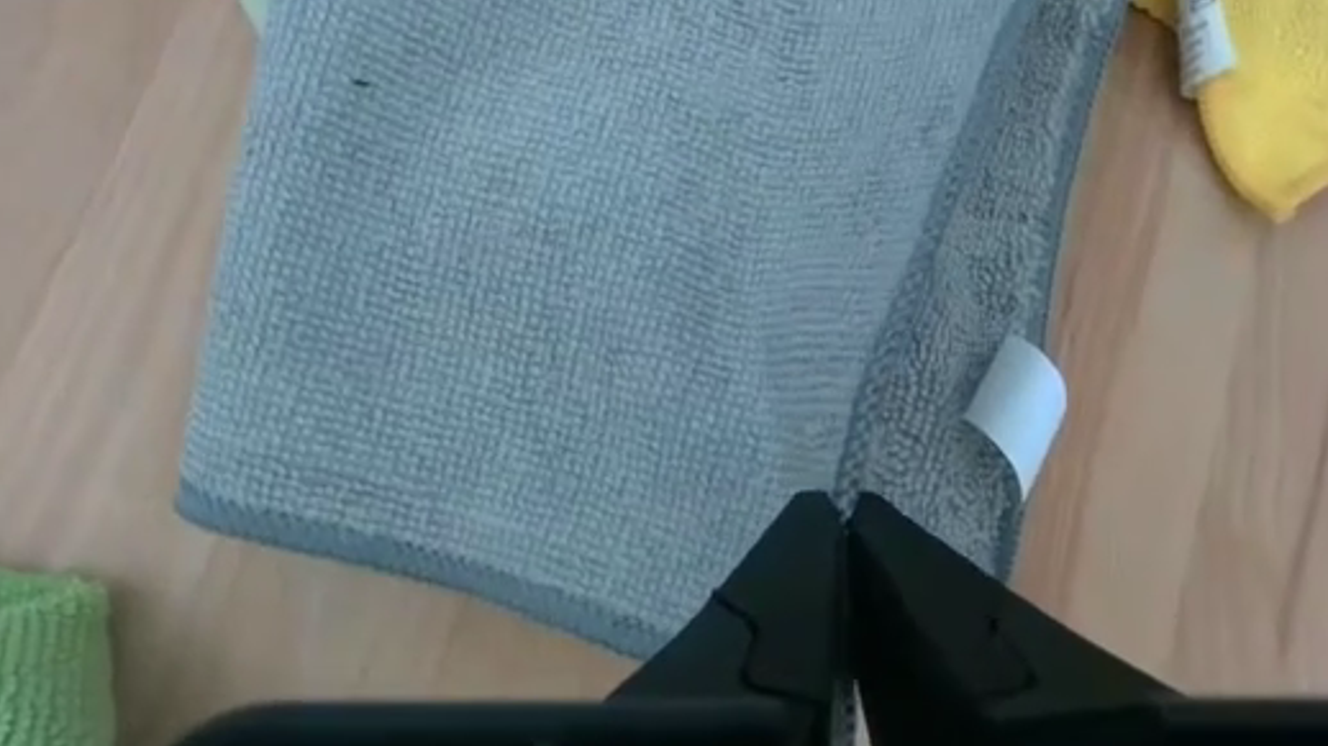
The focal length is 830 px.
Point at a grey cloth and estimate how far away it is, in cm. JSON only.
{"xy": [647, 198], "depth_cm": 15.5}
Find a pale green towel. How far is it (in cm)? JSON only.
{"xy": [26, 711], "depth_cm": 12.5}
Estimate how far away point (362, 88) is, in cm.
14.3
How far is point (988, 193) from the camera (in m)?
0.17
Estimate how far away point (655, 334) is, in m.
0.15
